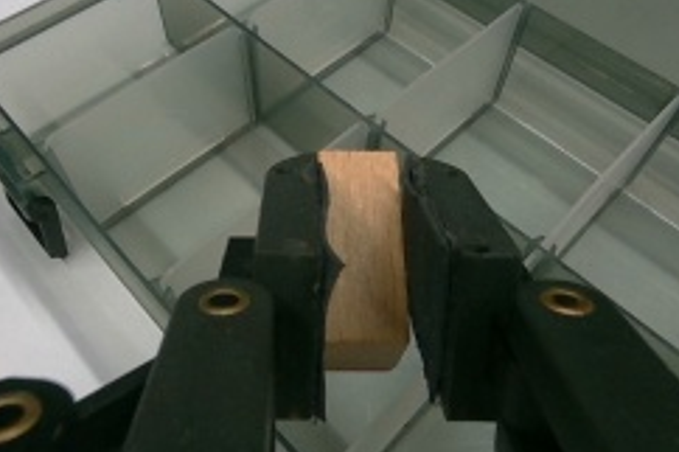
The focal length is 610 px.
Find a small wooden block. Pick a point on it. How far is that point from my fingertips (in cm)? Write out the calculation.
Where the fingertips would meet: pixel (358, 206), depth ≈ 11.2 cm
Small wooden block: pixel (366, 335), depth ≈ 8.9 cm
Ahead = object depth - fingertip depth = 8.9 - 11.2 = -2.3 cm
Right of the fingertips ≈ -0.1 cm
Down from the fingertips ≈ 1.8 cm
Distance = √(ahead² + right² + down²) = √((-2.3)² + (-0.1)² + 1.8²) = 2.9 cm
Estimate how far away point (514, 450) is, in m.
0.070
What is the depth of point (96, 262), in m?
0.172
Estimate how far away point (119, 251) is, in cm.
12.7
